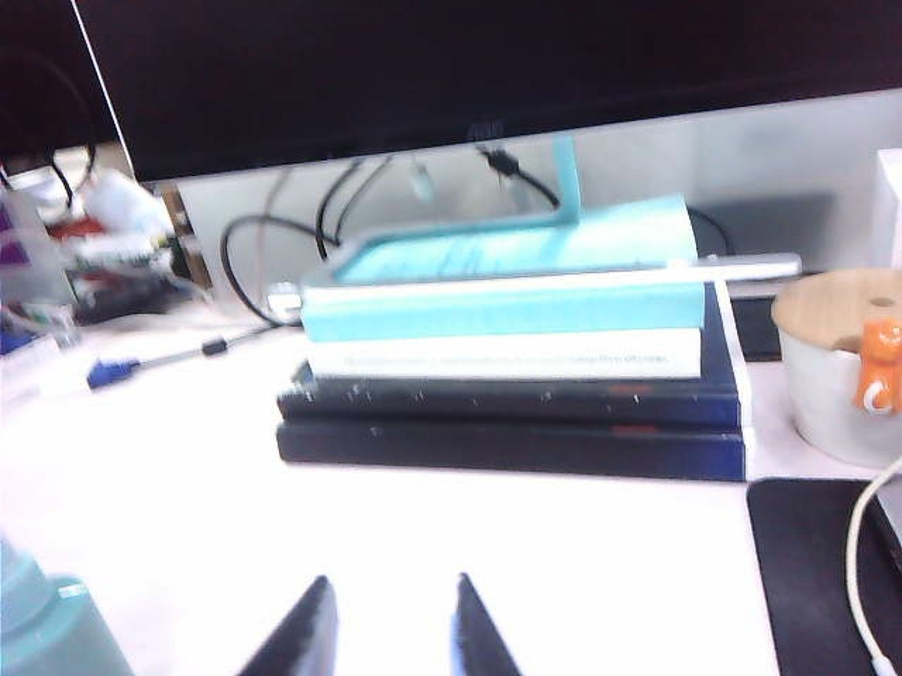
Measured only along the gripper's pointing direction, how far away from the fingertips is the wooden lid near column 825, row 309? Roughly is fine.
25 cm.
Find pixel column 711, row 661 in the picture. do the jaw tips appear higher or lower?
Higher.
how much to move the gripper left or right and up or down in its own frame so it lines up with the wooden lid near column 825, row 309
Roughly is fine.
Right by 20 cm; down by 9 cm.
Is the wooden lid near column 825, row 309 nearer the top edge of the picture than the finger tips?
Yes.
